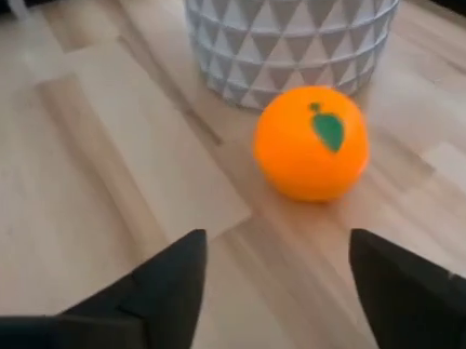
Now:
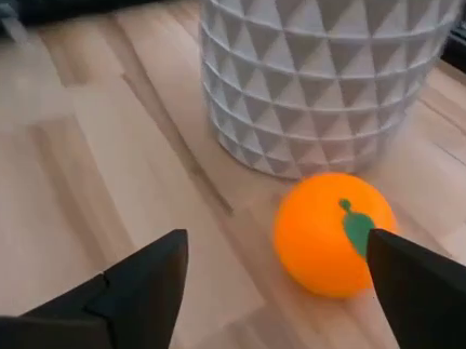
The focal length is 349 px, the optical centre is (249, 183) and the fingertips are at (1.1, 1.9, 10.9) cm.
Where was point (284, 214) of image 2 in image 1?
[262, 125]
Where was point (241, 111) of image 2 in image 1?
[223, 47]
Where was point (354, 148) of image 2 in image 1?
[333, 74]
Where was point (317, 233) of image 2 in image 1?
[291, 136]
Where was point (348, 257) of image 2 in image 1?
[320, 153]
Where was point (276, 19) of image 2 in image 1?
out of view
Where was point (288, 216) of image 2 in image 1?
[265, 126]
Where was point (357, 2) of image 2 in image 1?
out of view
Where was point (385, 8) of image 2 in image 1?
out of view
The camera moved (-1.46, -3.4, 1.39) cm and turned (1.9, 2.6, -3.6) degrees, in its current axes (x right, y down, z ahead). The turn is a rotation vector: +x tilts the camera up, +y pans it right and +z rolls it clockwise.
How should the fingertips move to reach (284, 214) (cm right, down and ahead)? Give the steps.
Same point in image 1: (262, 125)
Lens distortion: small
Without the rotation = (262, 125) rotated by (-1.9, -2.6, 3.6) degrees = (249, 137)
Parallax in y = 137 − 214 = -77 px
Pixels from centre = 137 − 183 = -46 px
Depth = (focal length × move down − pixels from centre × move ahead) ÷ parallax = (349 × (-3.4) − (-46) × 1.39) ÷ (-77) = (-1186.6 − (-63.94)) ÷ (-77) = -1122.66 ÷ (-77) = 14.6 cm
Right of the camera = (x − centre x) × depth ÷ focal length = (284 − 249) × 14.6 ÷ 349 = 1.5 cm
Down from the camera = (y − centre y) × depth ÷ focal length = (214 − 183) × 14.6 ÷ 349 = 1.3 cm
From the fingertips = (right, down, depth) − fingertips = (1.5, 1.3, 14.6) − (1.1, 1.9, 10.9) = (0.4, -0.6, 3.7) cm
Between the fingers? no
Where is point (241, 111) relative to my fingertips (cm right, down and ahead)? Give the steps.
Same point in image 1: (223, 47)
Lens distortion: small
Without the rotation = (223, 47) rotated by (-1.9, -2.6, 3.6) degrees = (216, 58)
Parallax in y = 58 − 111 = -53 px
Pixels from centre = 58 − 183 = -125 px
Depth = (focal length × move down − pixels from centre × move ahead) ÷ parallax = (349 × (-3.4) − (-125) × 1.39) ÷ (-53) = (-1186.6 − (-173.75)) ÷ (-53) = -1012.85 ÷ (-53) = 19.1 cm
Right of the camera = (x − centre x) × depth ÷ focal length = (241 − 249) × 19.1 ÷ 349 = -0.4 cm
Down from the camera = (y − centre y) × depth ÷ focal length = (111 − 183) × 19.1 ÷ 349 = -3.9 cm
From the fingertips = (right, down, depth) − fingertips = (-0.4, -3.9, 19.1) − (1.1, 1.9, 10.9) = (-1.5, -5.8, 8.2) cm
Between the fingers? no
